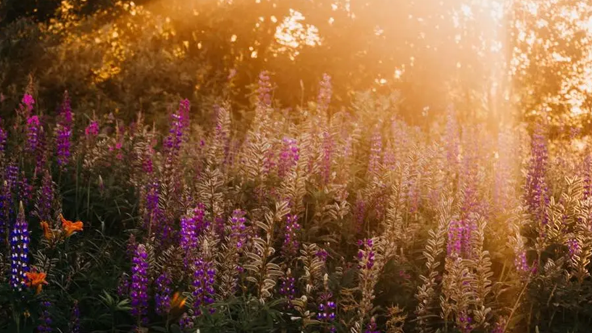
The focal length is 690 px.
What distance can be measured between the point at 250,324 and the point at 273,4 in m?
17.4

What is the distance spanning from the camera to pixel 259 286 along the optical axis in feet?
10.5

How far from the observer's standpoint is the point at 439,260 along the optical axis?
4594 mm

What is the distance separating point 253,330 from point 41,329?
0.98 meters

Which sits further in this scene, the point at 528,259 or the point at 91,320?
the point at 528,259

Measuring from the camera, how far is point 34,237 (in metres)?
4.62

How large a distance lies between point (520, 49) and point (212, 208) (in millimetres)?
19271

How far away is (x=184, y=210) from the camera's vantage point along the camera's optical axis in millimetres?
4325

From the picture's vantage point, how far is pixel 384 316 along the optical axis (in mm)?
3863

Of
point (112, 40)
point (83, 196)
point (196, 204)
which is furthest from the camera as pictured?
point (112, 40)

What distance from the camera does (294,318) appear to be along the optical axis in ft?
10.3

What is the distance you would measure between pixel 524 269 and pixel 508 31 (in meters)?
18.6

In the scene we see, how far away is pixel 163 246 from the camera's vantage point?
4.15m

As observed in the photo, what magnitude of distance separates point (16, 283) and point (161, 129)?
9044 mm

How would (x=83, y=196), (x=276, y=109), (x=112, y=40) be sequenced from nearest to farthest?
(x=83, y=196) → (x=276, y=109) → (x=112, y=40)

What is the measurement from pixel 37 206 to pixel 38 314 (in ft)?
4.52

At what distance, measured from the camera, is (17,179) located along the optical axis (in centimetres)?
509

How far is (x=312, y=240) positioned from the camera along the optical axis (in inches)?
182

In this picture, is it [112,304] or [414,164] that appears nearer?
[112,304]

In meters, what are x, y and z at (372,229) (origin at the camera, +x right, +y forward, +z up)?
(0.56, 5.05, -0.47)

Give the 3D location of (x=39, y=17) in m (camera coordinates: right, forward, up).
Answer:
(-7.25, 19.39, 4.22)

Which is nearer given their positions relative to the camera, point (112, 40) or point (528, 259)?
point (528, 259)

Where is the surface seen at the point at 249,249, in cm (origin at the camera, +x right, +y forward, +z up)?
(-28, 411, -50)
